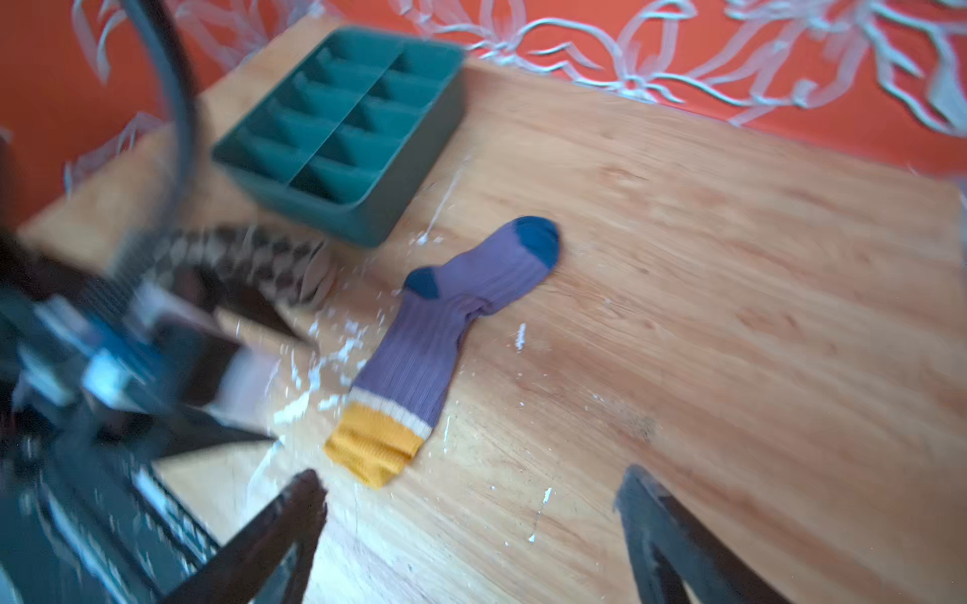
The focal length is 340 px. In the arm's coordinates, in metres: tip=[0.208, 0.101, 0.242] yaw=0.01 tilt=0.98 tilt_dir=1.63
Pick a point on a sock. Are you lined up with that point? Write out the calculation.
Sock: pixel (398, 395)
Spot straight below the gripper: (491, 491)
Gap right in the image ≈ -0.089 m
Gap up in the image ≈ 0.080 m
Image right, in the arm's axes = (cos(yaw), sin(yaw)) = (cos(0.01), sin(0.01)) = (1.000, 0.010)
Image up, in the arm's axes = (-sin(yaw), cos(yaw)) = (-0.010, 1.000)
Move = gap right * image right + gap up * image up = -0.089 * (1.000, 0.010) + 0.080 * (-0.010, 1.000) = (-0.090, 0.079) m
New position = tip + move = (0.208, 0.101) + (-0.090, 0.079) = (0.118, 0.180) m
Length of the move = sqrt((-0.090)^2 + 0.079^2) = 0.120 m
Lined up (within 0.02 m)? 0.120 >= 0.02, so no
